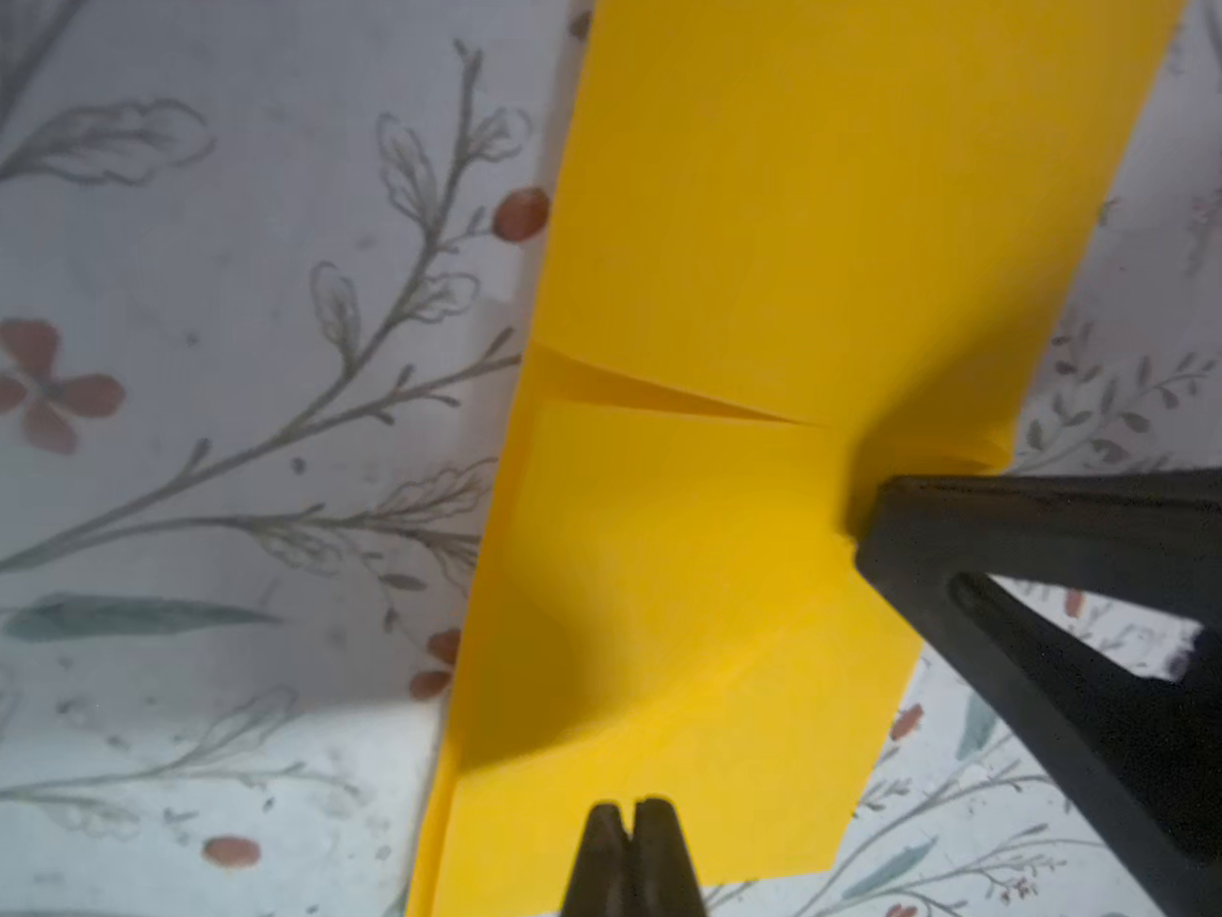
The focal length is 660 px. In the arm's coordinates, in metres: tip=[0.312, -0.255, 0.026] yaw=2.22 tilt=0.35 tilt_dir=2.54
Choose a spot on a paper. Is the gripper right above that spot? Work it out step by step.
Paper: at (870, 59)
Going straight down, the gripper lands at: (585, 727)
Error right in the picture ≈ 0.044 m
Error up in the picture ≈ 0.100 m
Picture right, in the arm's axes = (cos(yaw), sin(yaw)) = (cos(2.22), sin(2.22)) = (-0.605, 0.797)
Picture up, in the arm's axes = (-sin(yaw), cos(yaw)) = (-0.797, -0.605)
Move = error right × picture right + error up × picture up = 0.044 × (-0.605, 0.797) + 0.100 × (-0.797, -0.605) = (-0.106, -0.025) m
Target = tip + move = (0.312, -0.255) + (-0.106, -0.025) = (0.206, -0.280) m
Length of the move = √((-0.106)² + (-0.025)²) = 0.109 m
Lined up (within 0.02 m)? 0.109 ≥ 0.02, so no
